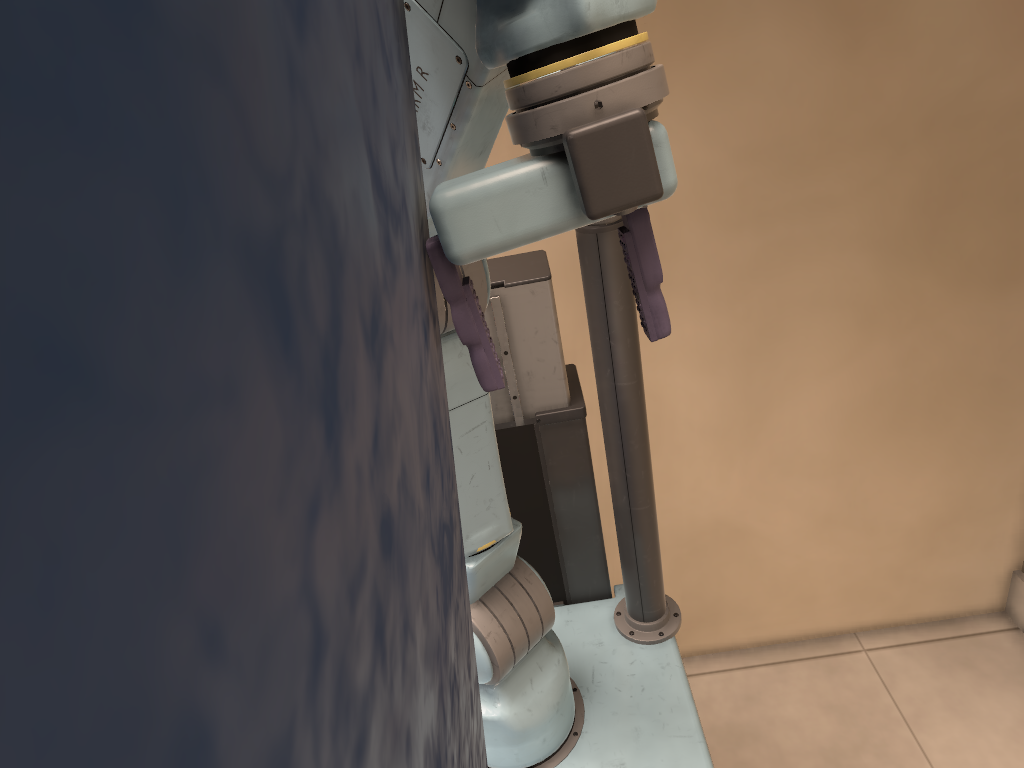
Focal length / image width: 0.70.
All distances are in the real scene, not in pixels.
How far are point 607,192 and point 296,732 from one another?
0.745 ft

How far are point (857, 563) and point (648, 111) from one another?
58.49 inches

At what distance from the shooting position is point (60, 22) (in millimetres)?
60

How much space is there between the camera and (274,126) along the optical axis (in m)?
0.117

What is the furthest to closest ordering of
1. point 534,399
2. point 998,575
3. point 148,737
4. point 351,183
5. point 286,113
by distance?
point 998,575 → point 534,399 → point 351,183 → point 286,113 → point 148,737

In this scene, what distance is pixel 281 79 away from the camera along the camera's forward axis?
0.123 m

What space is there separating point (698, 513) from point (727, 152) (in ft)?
2.307

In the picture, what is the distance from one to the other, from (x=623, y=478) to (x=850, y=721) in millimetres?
998

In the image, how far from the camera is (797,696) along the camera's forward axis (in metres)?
1.509

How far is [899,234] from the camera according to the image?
1.184 metres

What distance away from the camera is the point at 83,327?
0.061 metres

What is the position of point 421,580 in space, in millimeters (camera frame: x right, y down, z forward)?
(-32, 70, 255)

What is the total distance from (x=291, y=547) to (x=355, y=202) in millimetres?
97

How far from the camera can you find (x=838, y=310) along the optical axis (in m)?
1.245

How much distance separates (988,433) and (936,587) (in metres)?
0.394

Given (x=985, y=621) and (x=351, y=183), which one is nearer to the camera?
(x=351, y=183)

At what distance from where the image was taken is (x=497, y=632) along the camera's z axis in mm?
727

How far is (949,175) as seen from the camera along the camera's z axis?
3.742ft

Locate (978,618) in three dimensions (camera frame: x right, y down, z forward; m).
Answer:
(1.035, 0.520, 1.597)

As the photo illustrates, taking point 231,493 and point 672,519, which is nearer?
point 231,493

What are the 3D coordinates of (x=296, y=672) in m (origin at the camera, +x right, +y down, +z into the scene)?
(-0.033, 0.045, 0.111)

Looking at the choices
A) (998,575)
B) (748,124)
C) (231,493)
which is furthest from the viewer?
(998,575)

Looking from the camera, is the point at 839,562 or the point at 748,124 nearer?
the point at 748,124
